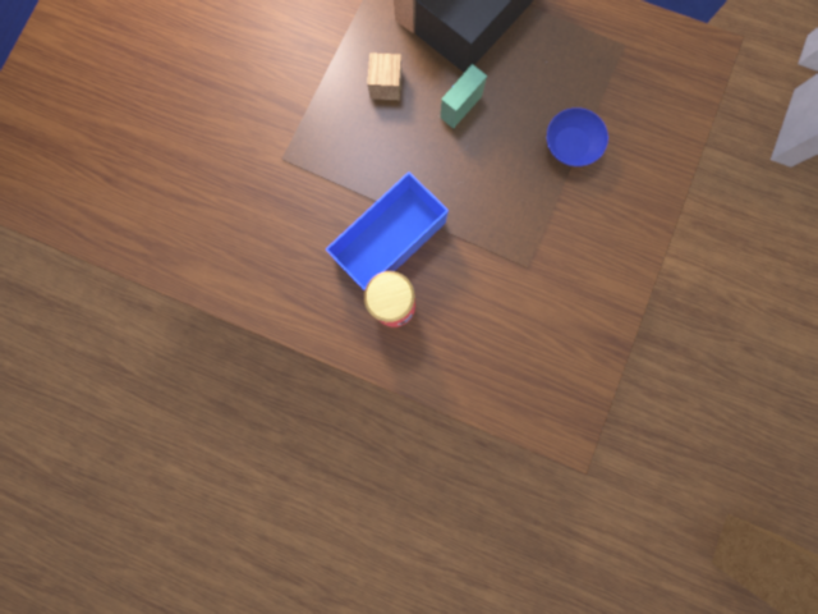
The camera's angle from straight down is 6°.
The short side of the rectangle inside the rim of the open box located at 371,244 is 8.0 centimetres.
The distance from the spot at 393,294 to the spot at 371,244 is 15.8 centimetres.
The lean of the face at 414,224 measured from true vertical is 90°.
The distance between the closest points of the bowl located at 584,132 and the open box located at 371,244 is 19.4 centimetres.
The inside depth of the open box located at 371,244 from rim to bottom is 5.5 centimetres.
